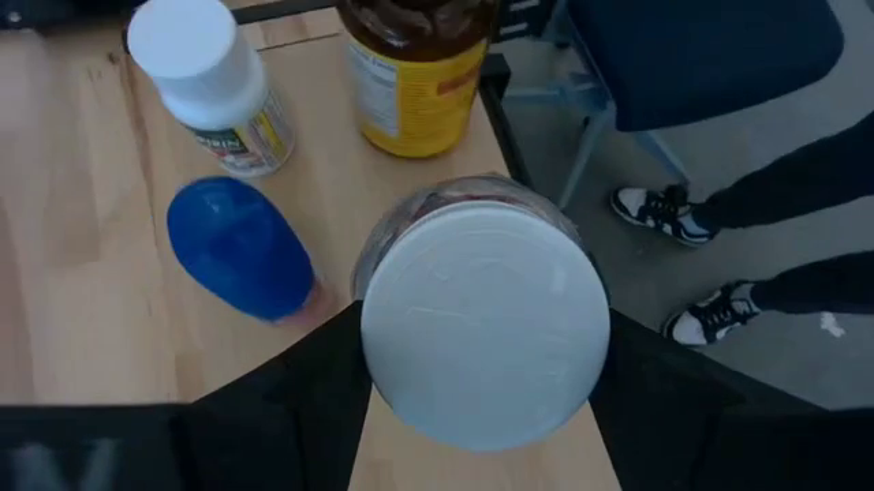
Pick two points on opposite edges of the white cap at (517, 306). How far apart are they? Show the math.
True size ~ 4.9 cm
Edges: (360, 337), (606, 289)
Size in pixels = sqrt((606 - 360)**2 + (337 - 289)**2) = 251 px
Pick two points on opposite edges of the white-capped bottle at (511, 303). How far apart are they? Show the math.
True size ~ 4.8 cm
Edges: (365, 355), (596, 273)
Size in pixels = sqrt((596 - 365)**2 + (355 - 273)**2) = 245 px
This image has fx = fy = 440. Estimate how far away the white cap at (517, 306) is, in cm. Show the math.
Distance = focal length * true size / size in pixels = 440 * 4.9 / 251 = 8.6 cm
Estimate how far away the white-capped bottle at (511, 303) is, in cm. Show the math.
Distance = focal length * true size / size in pixels = 440 * 4.8 / 245 = 8.6 cm
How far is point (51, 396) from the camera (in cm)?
36.2
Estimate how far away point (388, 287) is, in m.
0.08
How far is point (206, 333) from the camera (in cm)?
38.2
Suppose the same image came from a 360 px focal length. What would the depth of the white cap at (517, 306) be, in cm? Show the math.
Distance = focal length * true size / size in pixels = 360 * 4.9 / 251 = 7.0 cm
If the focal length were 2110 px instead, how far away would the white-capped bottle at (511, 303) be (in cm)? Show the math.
Distance = focal length * true size / size in pixels = 2110 * 4.8 / 245 = 41.3 cm
